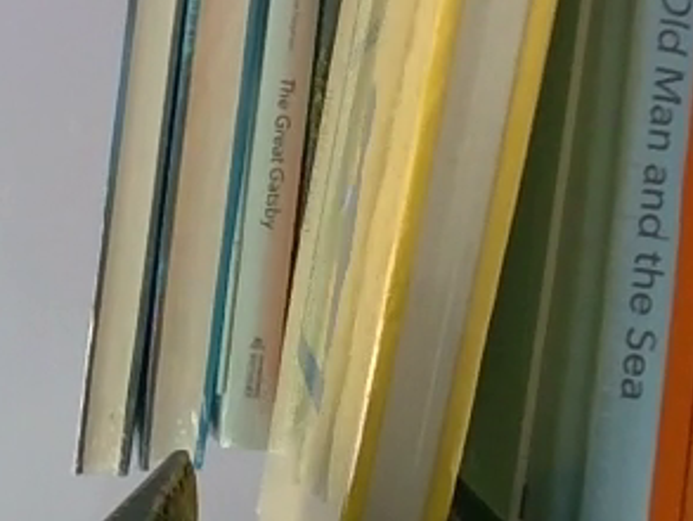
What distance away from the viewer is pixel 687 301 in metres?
0.15

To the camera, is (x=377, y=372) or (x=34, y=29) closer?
(x=377, y=372)

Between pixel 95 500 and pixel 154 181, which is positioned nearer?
pixel 154 181

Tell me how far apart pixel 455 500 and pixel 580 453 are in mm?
25

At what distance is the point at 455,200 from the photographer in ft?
0.35

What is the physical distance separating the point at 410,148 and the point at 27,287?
2.291 ft

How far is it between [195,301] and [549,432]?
21.5 cm

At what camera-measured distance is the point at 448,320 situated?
107mm

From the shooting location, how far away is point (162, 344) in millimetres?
333

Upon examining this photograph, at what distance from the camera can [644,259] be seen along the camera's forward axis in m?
0.13

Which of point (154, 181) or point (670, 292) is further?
point (154, 181)

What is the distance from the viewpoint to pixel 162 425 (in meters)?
0.33

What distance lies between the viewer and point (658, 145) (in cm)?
13.7

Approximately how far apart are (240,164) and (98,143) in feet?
1.39

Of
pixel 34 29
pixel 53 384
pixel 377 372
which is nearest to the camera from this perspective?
pixel 377 372

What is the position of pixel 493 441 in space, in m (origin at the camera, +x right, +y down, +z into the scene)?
(0.023, 0.029, 0.146)

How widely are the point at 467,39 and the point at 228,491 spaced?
0.80 meters

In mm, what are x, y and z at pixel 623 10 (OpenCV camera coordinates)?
(40, -36, 138)

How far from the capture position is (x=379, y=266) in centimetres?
11.4

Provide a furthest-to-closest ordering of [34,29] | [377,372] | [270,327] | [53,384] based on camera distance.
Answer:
[53,384]
[34,29]
[270,327]
[377,372]

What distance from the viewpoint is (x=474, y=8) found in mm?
104

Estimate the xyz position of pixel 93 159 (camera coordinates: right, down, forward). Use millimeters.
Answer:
(-199, -78, 731)
